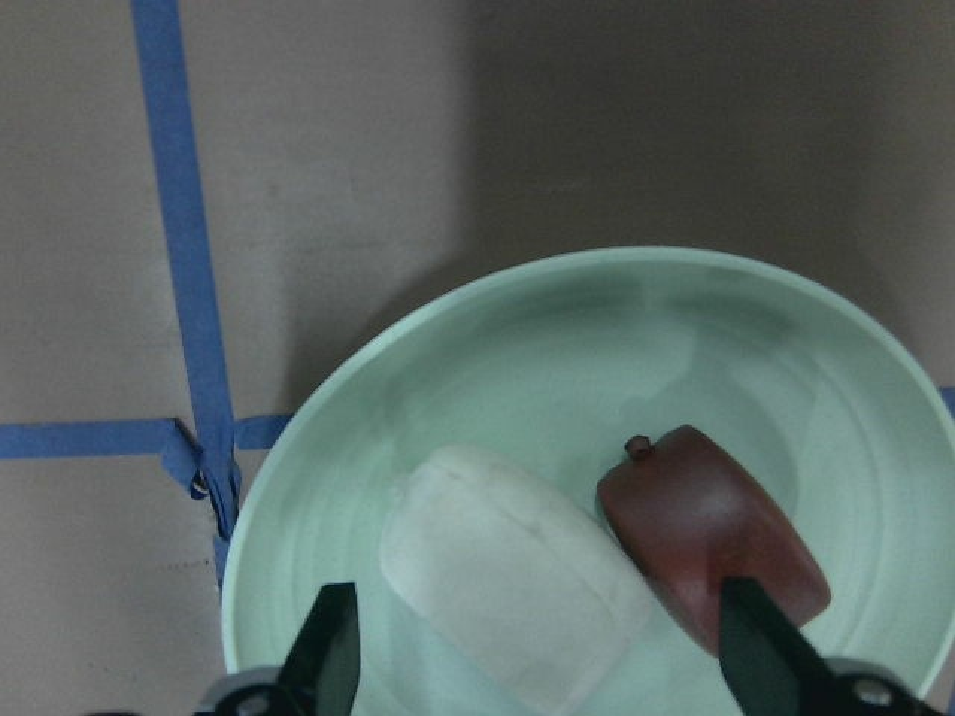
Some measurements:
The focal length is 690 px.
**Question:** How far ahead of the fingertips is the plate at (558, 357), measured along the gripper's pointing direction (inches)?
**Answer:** 1.0 in

